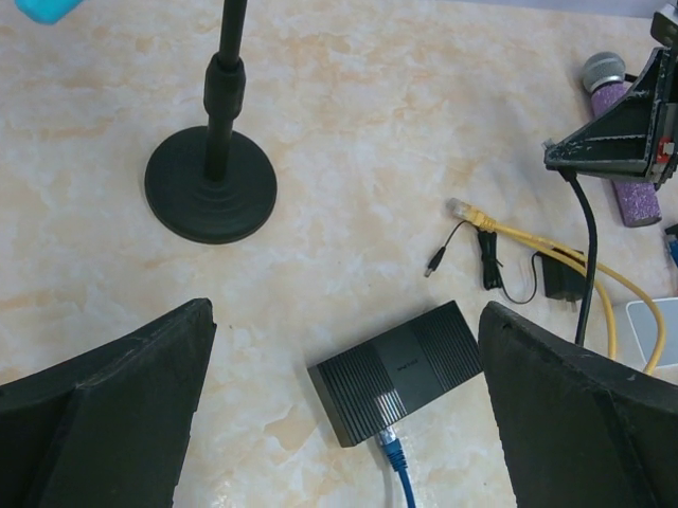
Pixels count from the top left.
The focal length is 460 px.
<question>For my depth test, please say which of point (475, 405) and point (611, 70) is the farther object.</question>
<answer>Point (611, 70)</answer>
<question>Report the depth value at point (173, 328). Give it in cm.</question>
<answer>11.7 centimetres</answer>
<question>Give me the range from the camera to point (310, 46). Give it in cm.</question>
<answer>49.3 centimetres</answer>
<question>Find the depth of point (460, 33). Give it in cm.</question>
<answer>57.6 centimetres</answer>
<question>What's the camera depth reading for point (144, 242), in cm?</question>
<answer>36.5 centimetres</answer>
<question>Calculate the distance from point (611, 70) to point (475, 405). Give it in cm.</question>
<answer>46.6 centimetres</answer>
<question>How far is point (300, 340) from point (460, 33), in cm?</question>
<answer>44.4 centimetres</answer>
